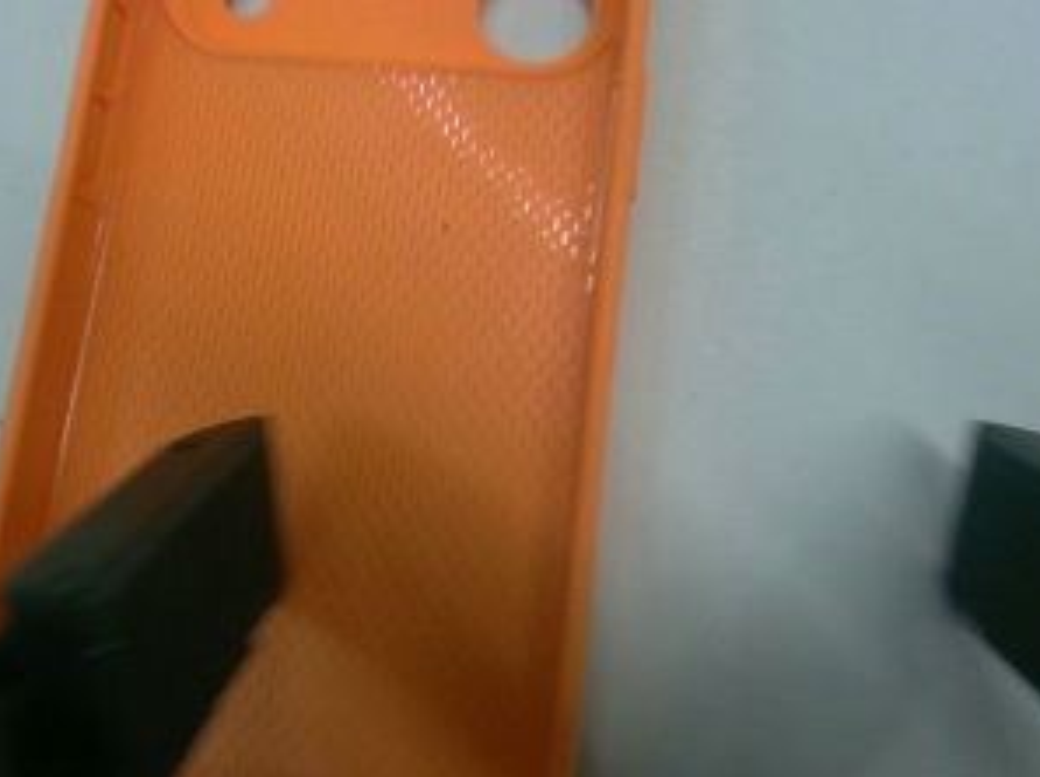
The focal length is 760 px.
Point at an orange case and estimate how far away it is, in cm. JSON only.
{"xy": [334, 239], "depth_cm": 10.7}
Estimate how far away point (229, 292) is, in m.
0.107
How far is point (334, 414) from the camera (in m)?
0.103
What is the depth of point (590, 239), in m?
0.105
